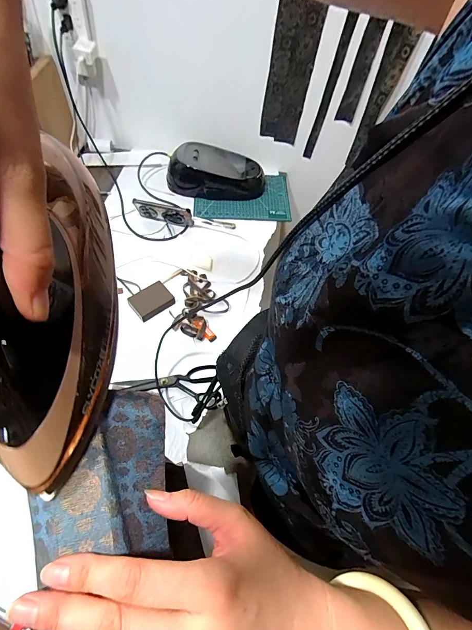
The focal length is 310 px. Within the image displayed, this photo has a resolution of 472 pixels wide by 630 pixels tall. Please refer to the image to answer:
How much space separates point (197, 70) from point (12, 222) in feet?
4.504

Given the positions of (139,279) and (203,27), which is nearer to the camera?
(139,279)

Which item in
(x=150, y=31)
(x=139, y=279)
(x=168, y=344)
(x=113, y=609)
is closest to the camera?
(x=113, y=609)

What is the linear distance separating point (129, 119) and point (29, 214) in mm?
1246

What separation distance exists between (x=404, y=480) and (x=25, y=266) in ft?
0.666

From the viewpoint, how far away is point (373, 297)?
171mm

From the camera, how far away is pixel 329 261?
0.708ft

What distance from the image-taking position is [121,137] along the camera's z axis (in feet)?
3.870

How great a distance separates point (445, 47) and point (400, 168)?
0.192ft

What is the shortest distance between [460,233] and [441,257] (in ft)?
0.034

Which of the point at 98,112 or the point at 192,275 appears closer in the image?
the point at 192,275

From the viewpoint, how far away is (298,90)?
961 millimetres

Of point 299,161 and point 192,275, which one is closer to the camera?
point 192,275

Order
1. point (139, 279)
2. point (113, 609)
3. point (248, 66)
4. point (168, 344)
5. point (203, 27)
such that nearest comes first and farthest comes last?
point (113, 609)
point (168, 344)
point (139, 279)
point (203, 27)
point (248, 66)

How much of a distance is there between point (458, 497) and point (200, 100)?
1535mm

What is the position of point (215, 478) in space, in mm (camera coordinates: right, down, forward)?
(-43, 326, 564)

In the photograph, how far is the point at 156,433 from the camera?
0.213 metres

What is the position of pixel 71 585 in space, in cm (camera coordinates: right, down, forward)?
(-8.0, 13.3, 12.7)

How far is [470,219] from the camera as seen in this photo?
0.132 m

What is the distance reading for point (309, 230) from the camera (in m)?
0.241

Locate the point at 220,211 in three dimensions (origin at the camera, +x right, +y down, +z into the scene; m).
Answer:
(-0.055, -0.305, 0.994)

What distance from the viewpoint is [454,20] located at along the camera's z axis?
184 mm

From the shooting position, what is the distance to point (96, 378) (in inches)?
6.92
